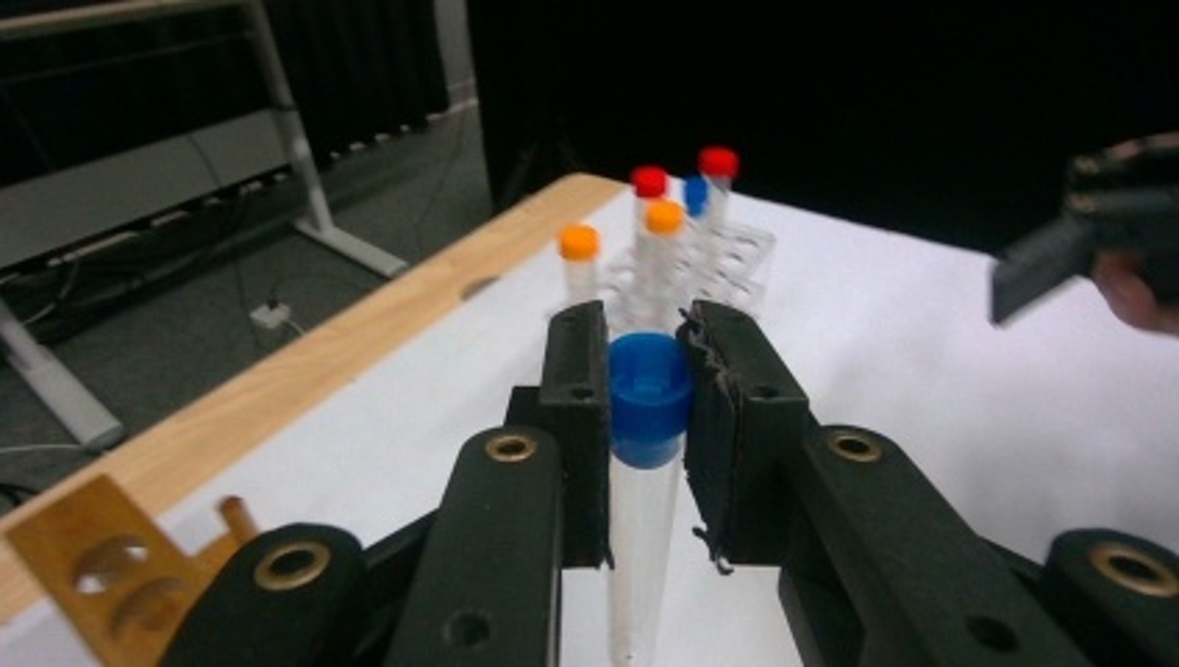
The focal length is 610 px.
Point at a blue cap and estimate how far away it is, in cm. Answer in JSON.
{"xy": [649, 368], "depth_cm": 9.3}
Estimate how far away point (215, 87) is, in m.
1.779
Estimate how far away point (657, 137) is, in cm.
133.3
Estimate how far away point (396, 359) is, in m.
0.425
